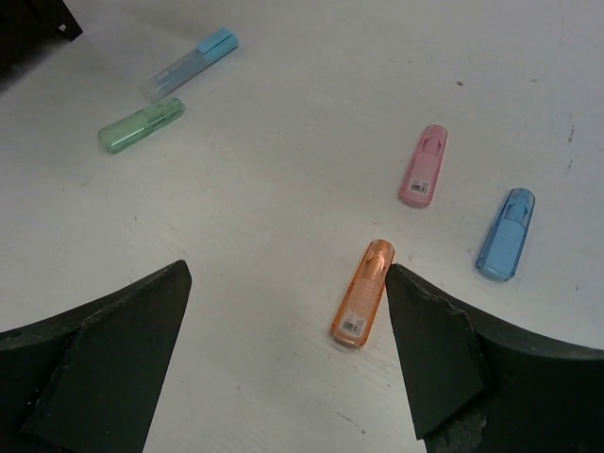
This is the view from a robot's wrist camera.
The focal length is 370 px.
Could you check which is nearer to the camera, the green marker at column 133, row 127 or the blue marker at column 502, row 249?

Of the green marker at column 133, row 127 and the blue marker at column 502, row 249, the lower depth value goes to the blue marker.

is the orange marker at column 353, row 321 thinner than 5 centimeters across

Yep

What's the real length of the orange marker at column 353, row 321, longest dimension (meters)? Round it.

The longest side of the orange marker at column 353, row 321 is approximately 0.08 meters.

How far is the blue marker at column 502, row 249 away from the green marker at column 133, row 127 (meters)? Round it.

A straight line from the blue marker at column 502, row 249 to the green marker at column 133, row 127 would be 0.34 meters long.

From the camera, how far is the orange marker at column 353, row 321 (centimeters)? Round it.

The z-distance from the camera to the orange marker at column 353, row 321 is 26 centimeters.

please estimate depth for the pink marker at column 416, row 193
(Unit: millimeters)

The distance from the camera to the pink marker at column 416, row 193 is 304 millimeters.

